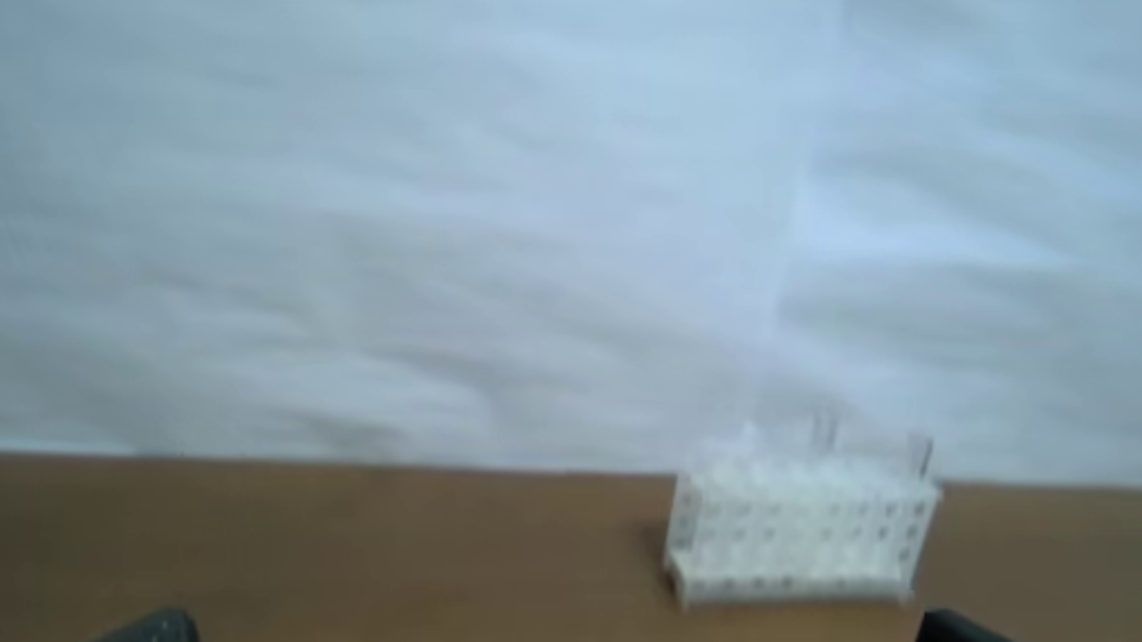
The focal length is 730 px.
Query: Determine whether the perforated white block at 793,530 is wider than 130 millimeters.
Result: Nope.
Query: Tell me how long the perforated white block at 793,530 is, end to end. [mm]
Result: 187 millimeters.
